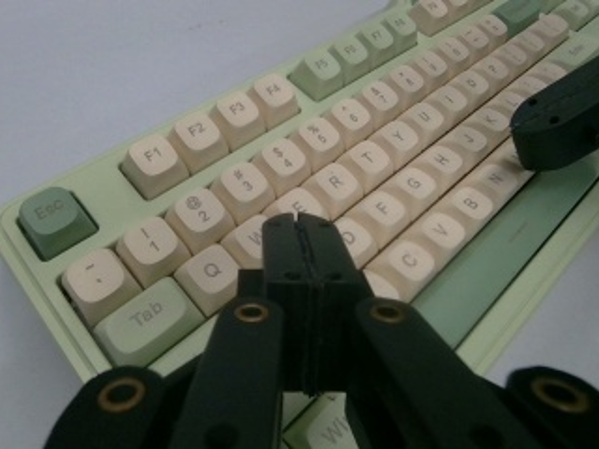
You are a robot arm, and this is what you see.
**Determine whether the green Esc key at pixel (55,221) is narrower than 4 centimetres. (yes/no)**
Yes

**How far away from the viewer does the green Esc key at pixel (55,221) sit? Roughly is fine. Tell me briefly.**
Maybe 12 centimetres.

**How far away does the keyboard at pixel (358,139) sit from the point where this was shot? Roughly is fine. Tell me briefly.**
Around 16 centimetres.

